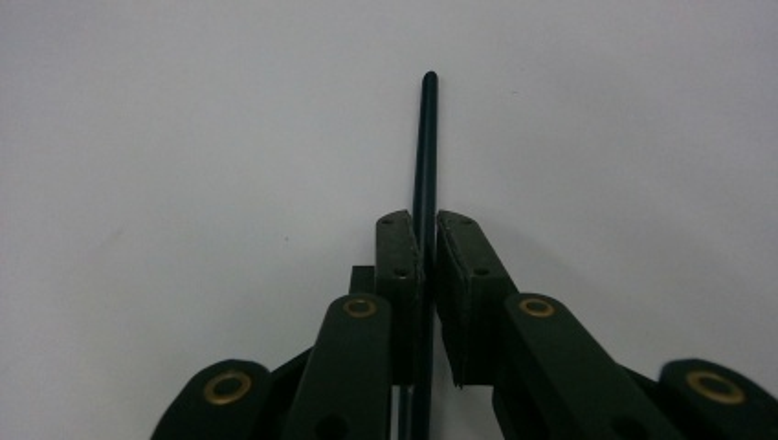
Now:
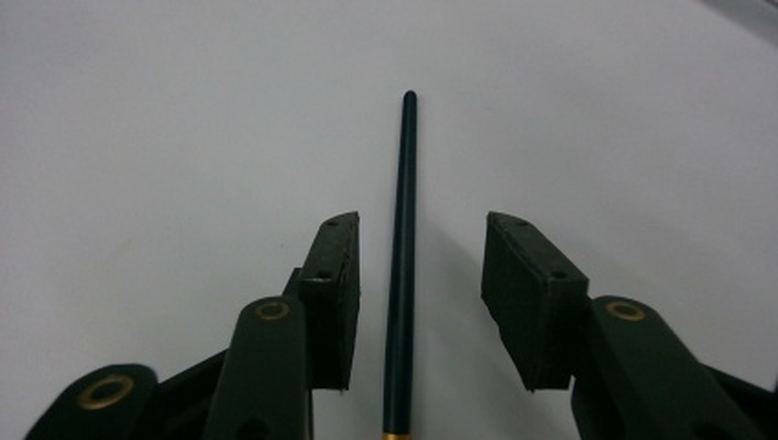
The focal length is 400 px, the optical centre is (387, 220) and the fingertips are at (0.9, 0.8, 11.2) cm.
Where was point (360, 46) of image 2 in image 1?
[374, 27]
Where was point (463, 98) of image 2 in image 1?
[486, 83]
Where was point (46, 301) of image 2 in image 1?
[32, 295]
